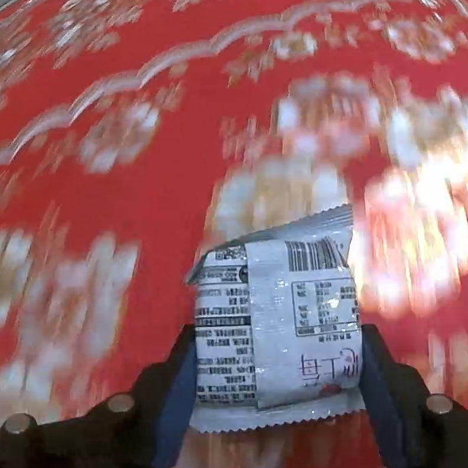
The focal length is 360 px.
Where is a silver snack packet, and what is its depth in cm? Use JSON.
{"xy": [277, 312], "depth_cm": 10.8}
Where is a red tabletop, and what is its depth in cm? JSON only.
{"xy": [46, 127], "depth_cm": 19.2}
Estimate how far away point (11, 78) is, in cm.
22.3
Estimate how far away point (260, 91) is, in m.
0.188
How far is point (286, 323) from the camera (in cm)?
10.7
